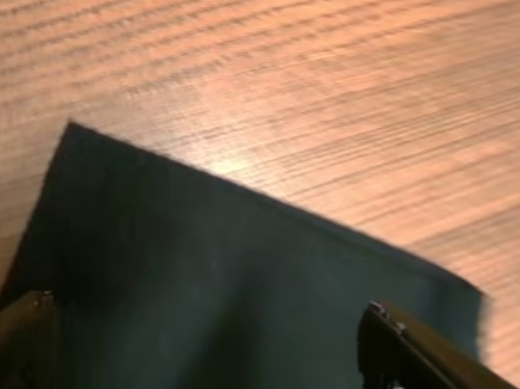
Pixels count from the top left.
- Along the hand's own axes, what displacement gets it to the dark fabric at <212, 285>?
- 0.001 m right, 0.036 m down, 0.049 m forward
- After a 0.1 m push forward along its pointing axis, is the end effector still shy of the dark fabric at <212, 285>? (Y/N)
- N
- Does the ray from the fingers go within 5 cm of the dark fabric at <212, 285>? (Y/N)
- Y
